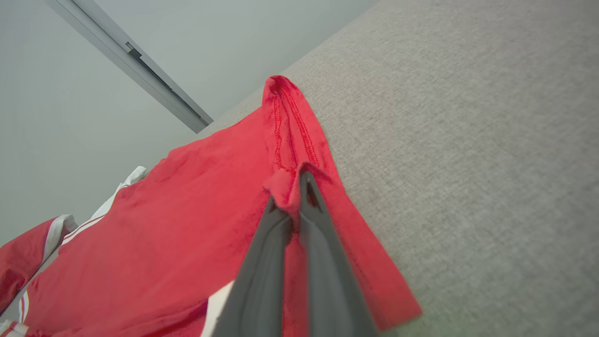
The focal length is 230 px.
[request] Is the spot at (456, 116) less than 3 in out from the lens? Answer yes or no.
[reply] no
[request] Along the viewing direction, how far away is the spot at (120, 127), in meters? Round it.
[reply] about 0.57 m
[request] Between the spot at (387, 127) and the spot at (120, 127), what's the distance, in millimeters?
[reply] about 666 mm
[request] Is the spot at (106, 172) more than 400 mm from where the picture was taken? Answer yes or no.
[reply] yes
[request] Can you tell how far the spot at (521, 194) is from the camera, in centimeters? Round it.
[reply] about 10 cm
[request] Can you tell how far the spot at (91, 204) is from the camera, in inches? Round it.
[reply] about 27 in
